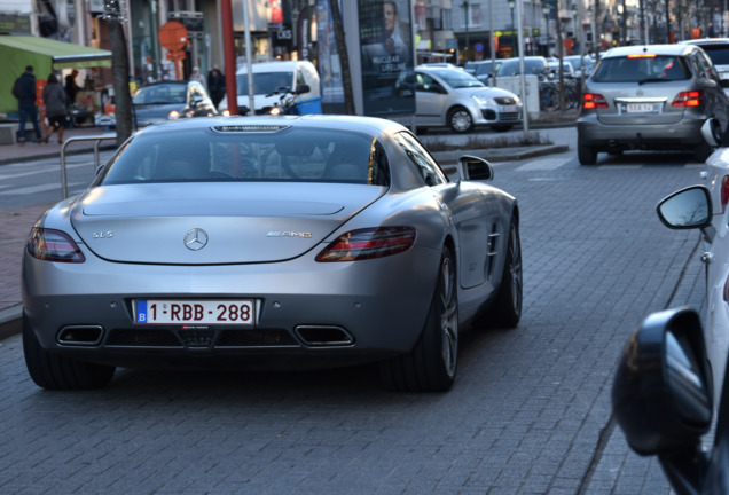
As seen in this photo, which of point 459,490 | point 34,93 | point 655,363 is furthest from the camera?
point 34,93

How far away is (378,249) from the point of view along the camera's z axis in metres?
5.96

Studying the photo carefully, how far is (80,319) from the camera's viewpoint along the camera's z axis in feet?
19.7

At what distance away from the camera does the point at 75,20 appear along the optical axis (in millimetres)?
50219

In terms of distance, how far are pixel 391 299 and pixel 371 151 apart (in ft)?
3.53

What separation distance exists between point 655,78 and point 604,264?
33.3 ft

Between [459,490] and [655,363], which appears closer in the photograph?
[655,363]

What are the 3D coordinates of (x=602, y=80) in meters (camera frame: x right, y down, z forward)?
(3.38, -2.37, 20.88)

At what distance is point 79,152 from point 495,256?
27.1 m

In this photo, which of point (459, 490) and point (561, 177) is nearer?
point (459, 490)

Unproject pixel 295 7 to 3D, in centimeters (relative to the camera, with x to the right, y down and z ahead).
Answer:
(-333, -1154, 7056)

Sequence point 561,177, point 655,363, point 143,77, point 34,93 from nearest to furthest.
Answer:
point 655,363 < point 561,177 < point 34,93 < point 143,77

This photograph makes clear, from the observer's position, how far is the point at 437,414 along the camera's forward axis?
6016mm

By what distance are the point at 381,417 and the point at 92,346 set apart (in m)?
1.22

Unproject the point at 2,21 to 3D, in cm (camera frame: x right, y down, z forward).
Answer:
(-1110, -695, 4506)

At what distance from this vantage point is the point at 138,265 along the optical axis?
5938mm

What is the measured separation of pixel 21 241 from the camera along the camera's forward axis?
13.2m

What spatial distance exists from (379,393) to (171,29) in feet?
113

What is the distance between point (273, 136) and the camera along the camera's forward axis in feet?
22.4

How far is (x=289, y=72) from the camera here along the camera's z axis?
30266 mm

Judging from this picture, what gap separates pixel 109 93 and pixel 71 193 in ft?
82.4

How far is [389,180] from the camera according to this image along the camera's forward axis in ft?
21.7

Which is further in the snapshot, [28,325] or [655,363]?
[28,325]
